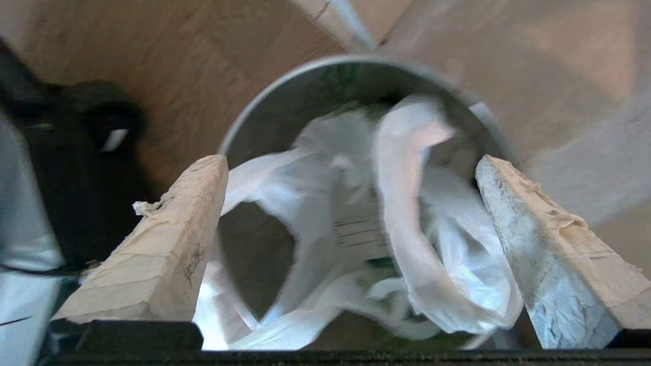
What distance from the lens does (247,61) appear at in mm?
551

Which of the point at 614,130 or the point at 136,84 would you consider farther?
the point at 136,84

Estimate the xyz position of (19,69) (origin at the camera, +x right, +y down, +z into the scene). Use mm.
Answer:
(-407, -152, 434)

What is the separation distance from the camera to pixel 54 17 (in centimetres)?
67.3

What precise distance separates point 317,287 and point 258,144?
12.0cm

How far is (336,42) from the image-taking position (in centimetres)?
50.4

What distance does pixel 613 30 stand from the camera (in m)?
0.405

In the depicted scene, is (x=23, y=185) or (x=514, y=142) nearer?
(x=23, y=185)

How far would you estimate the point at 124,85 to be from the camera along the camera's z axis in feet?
2.081

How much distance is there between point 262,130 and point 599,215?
0.452 m

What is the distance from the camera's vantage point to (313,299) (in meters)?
0.244

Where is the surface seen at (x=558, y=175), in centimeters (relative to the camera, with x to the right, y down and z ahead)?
(31.0, -1.1, 43.7)

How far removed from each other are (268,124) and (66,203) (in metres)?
0.317

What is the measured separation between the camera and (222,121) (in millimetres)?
576

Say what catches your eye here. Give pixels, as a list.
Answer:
- trash bag (386, 228)

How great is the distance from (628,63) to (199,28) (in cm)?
63.2

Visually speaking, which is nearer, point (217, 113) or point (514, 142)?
point (514, 142)

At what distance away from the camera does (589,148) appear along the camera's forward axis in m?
0.423
